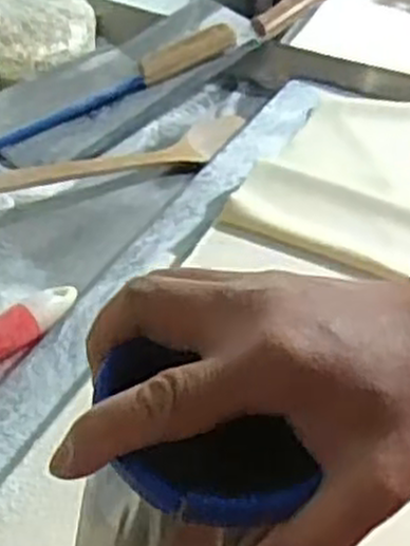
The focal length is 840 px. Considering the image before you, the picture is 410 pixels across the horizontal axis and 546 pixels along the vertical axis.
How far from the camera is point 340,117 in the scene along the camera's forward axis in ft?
2.953

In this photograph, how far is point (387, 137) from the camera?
0.884 metres

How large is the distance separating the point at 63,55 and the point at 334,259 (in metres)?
0.424

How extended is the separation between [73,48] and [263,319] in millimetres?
736

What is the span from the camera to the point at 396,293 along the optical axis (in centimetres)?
30.2

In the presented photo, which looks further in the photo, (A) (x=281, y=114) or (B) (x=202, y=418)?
(A) (x=281, y=114)

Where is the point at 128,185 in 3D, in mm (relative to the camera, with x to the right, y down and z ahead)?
(-74, -82, 811)

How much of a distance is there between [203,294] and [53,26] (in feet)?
2.407

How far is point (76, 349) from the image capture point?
61.6 centimetres

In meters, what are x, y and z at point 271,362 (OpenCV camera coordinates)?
(0.021, 0.029, 0.267)

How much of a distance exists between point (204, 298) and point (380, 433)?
7.3 cm

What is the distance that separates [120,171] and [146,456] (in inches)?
22.01

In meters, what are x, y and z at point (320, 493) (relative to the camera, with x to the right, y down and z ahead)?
(0.037, 0.072, 0.271)

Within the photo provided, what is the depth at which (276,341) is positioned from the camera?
269 millimetres

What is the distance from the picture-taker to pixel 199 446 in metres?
0.275

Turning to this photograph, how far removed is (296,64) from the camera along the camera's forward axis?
957 millimetres

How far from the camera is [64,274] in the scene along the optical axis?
707mm

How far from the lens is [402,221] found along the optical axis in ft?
2.429

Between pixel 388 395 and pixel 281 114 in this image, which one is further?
pixel 281 114

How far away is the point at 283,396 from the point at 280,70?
2.465 ft
